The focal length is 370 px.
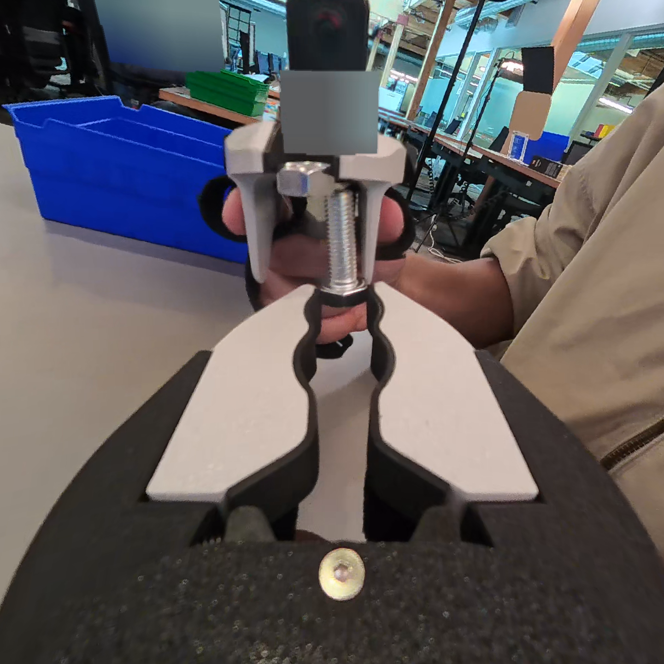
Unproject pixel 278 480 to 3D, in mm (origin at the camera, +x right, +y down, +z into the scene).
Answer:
(-9, 27, 69)

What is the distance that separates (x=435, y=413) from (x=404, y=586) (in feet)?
0.11

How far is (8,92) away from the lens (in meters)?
3.09

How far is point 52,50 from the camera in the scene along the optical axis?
2.93m

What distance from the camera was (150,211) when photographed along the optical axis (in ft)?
1.25

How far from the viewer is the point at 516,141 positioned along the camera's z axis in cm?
231.0

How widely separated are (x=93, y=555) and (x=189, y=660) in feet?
0.08

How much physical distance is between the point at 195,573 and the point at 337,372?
0.853 feet

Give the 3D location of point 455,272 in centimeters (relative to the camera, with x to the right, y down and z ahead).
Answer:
(12.1, -5.9, 35.4)

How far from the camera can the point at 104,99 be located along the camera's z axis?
46.1 cm

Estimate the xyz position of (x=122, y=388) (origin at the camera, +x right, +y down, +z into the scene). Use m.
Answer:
(-0.132, 0.035, 0.245)

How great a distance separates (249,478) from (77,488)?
0.095ft

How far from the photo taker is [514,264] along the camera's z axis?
1.156 feet

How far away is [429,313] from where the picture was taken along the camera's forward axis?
0.11 meters

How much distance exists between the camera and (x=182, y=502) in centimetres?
6.4

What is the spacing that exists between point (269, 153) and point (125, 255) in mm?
325

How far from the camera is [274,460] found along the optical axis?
0.07m
